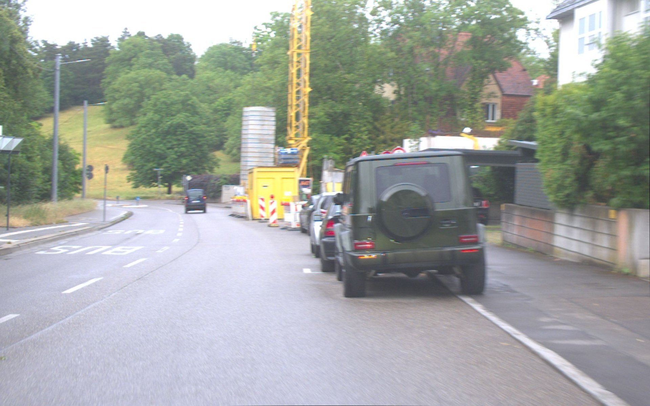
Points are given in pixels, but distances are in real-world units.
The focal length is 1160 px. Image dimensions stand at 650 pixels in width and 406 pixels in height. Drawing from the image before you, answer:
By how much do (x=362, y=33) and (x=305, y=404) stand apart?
7034 cm

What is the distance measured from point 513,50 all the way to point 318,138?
16.1 m

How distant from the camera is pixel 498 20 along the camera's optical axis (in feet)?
258

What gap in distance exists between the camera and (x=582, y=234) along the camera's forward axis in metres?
22.1

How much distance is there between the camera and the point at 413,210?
49.6ft

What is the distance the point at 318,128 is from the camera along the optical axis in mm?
77099

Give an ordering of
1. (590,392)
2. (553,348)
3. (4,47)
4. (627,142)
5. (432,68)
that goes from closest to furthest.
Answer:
(590,392) → (553,348) → (627,142) → (4,47) → (432,68)

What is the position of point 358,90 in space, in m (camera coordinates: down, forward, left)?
(-7.23, 77.66, -2.40)

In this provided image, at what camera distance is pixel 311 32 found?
7285cm

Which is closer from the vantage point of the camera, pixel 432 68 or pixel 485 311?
pixel 485 311

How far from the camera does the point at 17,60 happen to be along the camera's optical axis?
62294 millimetres

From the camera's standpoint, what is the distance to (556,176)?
22672mm

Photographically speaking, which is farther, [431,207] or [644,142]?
[644,142]

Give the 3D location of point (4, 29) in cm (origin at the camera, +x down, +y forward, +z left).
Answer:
(-868, 6001, 1648)

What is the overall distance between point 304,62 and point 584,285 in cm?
5707

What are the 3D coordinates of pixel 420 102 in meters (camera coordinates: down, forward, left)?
(-6.53, 78.95, -6.64)

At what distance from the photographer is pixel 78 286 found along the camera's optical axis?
719 inches

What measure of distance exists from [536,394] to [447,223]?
6.83 meters

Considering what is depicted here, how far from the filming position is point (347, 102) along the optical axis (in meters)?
77.6

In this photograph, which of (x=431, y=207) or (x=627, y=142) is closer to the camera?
(x=431, y=207)

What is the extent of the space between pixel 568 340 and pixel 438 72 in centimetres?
6612

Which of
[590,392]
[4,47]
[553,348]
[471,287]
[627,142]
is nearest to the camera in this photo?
[590,392]

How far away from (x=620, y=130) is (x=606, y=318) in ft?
18.5
